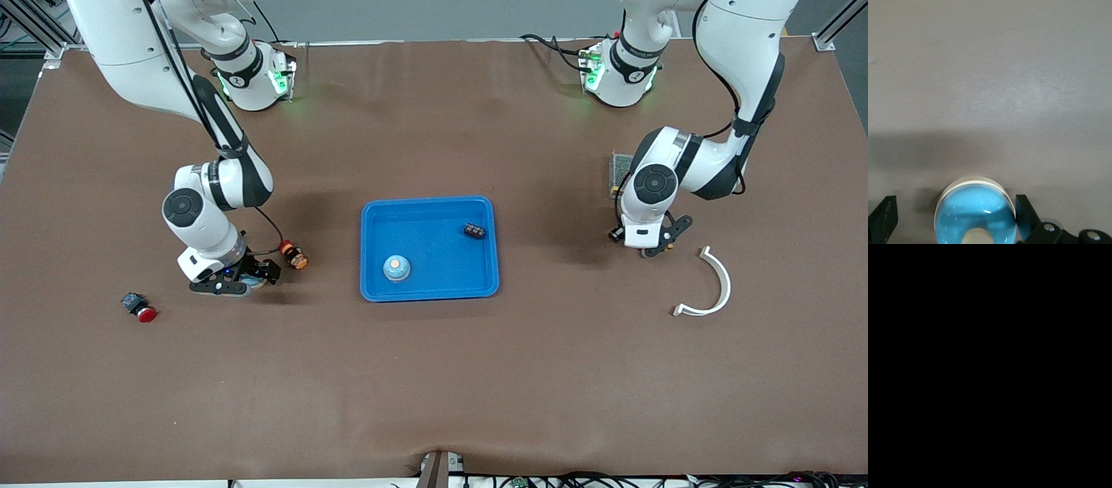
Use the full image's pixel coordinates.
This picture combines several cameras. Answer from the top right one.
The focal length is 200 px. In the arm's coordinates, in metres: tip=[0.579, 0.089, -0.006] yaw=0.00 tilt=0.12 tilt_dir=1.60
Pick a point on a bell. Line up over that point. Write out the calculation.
Bell: pixel (975, 216)
Going straight down, the gripper lands at: (956, 198)
Gap right in the picture ≈ 0.015 m
Gap up in the picture ≈ 0.002 m
Picture right, in the arm's axes = (cos(yaw), sin(yaw)) = (cos(0.00), sin(0.00)) = (1.000, 0.000)
Picture up, in the arm's axes = (-sin(yaw), cos(yaw)) = (0.000, 1.000)
Move = gap right × picture right + gap up × picture up = 0.015 × (1.000, 0.000) + 0.002 × (0.000, 1.000) = (0.015, 0.002) m
Target = tip + move = (0.579, 0.089) + (0.015, 0.002) = (0.594, 0.091) m
Distance to move = √(0.015² + 0.002²) = 0.015 m
Lined up already (within 0.02 m)? 0.015 < 0.02, so yes
